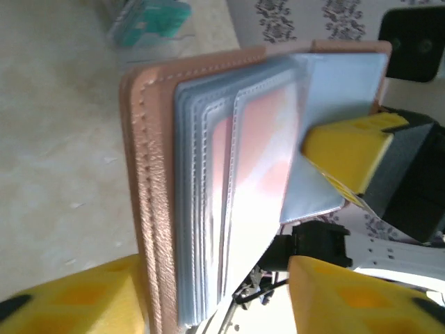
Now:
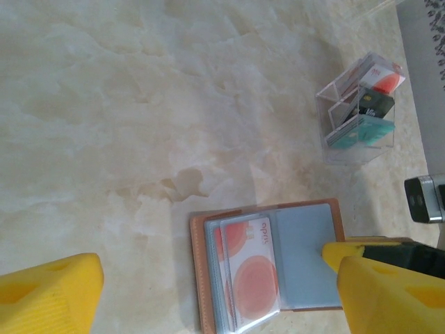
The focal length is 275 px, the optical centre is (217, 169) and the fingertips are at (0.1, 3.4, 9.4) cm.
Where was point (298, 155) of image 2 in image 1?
[70, 63]
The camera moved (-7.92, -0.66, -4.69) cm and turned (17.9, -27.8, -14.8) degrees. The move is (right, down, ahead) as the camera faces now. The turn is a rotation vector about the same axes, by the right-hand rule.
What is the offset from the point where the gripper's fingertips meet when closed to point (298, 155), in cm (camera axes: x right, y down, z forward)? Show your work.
In image 1: (70, 63)
Lens distortion: small
Corrected for the turn = (70, 63) rotated by (-17.9, 27.8, 14.8) degrees = (235, 148)
Shift in x = 235 - 298 = -63 px
Pixels from centre = 235 - 217 = 18 px
Depth = (focal length * move right - pixels from centre * move ahead) / shift = (275 * (-7.92) - 18 * (-4.69)) / (-63) = (-2178 - (-84.42)) / (-63) = -2093.58 / (-63) = 33.2 cm
Right of the camera = (x - centre x) * depth / focal length = (298 - 217) * 33.2 / 275 = 9.8 cm
Down from the camera = (y - centre y) * depth / focal length = (155 - 169) * 33.2 / 275 = -1.7 cm
Offset = (right, down, depth) - fingertips = (9.8, -1.7, 33.2) - (0.1, 3.4, 9.4) = (9.7, -5.1, 23.8) cm
Between the fingers? no
